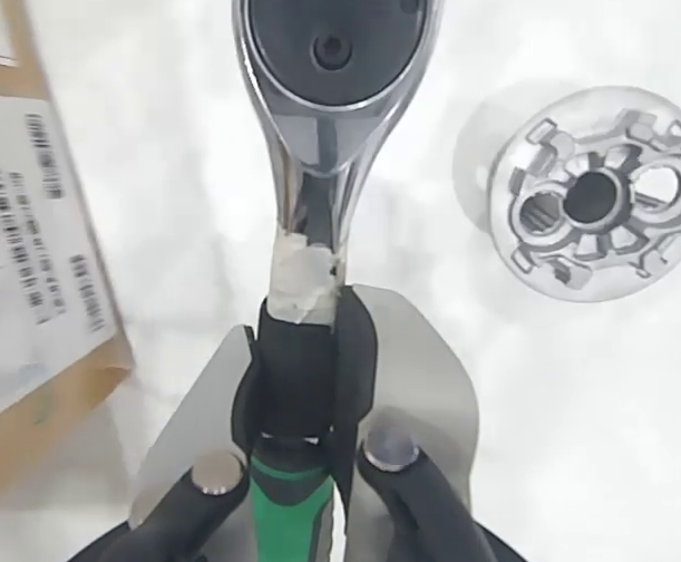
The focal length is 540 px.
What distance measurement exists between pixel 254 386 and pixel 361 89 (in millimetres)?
60

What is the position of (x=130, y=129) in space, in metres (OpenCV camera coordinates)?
(-0.087, -0.059, 0.217)

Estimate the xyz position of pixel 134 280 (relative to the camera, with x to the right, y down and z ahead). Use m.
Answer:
(-0.094, 0.003, 0.238)

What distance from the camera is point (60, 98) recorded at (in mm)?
218

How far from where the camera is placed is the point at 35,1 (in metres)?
0.207

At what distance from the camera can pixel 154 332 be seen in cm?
24.4

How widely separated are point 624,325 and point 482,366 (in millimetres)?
57

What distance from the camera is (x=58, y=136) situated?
216 mm

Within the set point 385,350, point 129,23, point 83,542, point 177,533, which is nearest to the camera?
point 177,533

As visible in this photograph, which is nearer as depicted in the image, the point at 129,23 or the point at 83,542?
the point at 129,23

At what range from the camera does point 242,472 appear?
0.082 metres

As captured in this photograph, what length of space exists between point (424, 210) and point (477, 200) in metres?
0.020

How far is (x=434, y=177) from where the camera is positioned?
0.676 feet

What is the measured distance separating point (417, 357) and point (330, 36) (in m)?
0.058

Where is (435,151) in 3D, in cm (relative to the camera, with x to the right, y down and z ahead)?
(3.4, -4.6, 20.3)

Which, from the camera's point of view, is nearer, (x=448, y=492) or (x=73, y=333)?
(x=448, y=492)

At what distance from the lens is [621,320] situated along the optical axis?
0.211 meters

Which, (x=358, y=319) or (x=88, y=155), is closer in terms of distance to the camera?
(x=358, y=319)

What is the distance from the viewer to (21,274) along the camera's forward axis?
18.7 centimetres

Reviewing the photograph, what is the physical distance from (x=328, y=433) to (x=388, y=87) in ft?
0.237

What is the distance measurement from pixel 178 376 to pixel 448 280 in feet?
0.429

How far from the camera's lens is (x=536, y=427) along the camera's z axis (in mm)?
229

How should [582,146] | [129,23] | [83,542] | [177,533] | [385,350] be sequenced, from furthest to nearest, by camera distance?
[83,542] > [129,23] > [582,146] > [385,350] > [177,533]
